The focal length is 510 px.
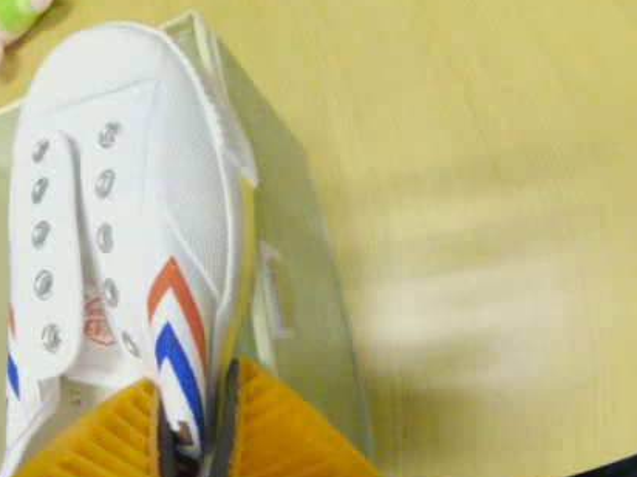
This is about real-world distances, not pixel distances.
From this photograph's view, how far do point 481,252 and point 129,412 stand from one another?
10.94 inches

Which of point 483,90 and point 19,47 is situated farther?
point 19,47

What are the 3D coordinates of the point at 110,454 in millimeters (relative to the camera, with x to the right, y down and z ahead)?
(-42, 57, 97)

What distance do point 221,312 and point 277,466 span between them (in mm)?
50

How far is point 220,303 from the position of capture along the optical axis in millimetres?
130

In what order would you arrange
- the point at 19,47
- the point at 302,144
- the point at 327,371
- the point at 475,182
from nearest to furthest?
1. the point at 327,371
2. the point at 475,182
3. the point at 302,144
4. the point at 19,47

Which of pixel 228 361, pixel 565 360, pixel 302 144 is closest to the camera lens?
pixel 228 361

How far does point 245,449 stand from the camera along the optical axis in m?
0.103

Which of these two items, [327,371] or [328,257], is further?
[328,257]

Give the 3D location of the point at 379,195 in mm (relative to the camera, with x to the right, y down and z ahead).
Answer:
(45, -35, 371)

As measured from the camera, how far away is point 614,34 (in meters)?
0.329

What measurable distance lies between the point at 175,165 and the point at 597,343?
306 mm

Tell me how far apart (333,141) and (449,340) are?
19.1 centimetres

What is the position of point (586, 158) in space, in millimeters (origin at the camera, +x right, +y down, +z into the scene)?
(197, -58, 326)

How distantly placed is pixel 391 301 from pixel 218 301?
0.238 metres

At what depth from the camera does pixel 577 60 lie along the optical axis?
338 mm

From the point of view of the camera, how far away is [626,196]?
1.024 feet

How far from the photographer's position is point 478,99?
35.9 cm

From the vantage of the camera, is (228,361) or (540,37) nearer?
(228,361)

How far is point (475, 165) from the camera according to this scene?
0.352 meters

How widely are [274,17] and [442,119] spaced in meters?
0.199

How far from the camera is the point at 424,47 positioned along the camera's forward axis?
0.381 meters

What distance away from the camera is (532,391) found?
0.310 meters
